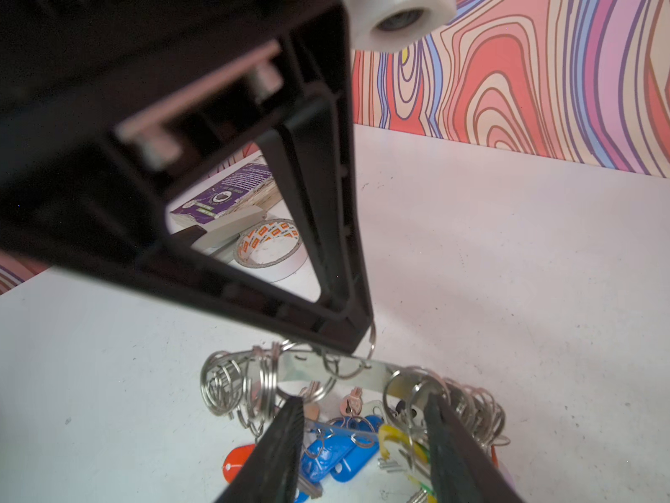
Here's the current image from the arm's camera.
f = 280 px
[request] Relative to the red tag located at x=232, y=458, does the gripper go toward or away from it when sliding slightly right in the camera's view?
[reply] away from
[request] If the picture were mirrored top-to-bottom, would the tape roll located at x=257, y=245 then sit nearer the bottom edge than the red tag located at x=232, y=458?
[reply] yes
[request] If the image is split into two equal columns numbered 0 and 1 from the right, which holds the red tag located at x=232, y=458, column 0 or column 1?
[reply] column 1
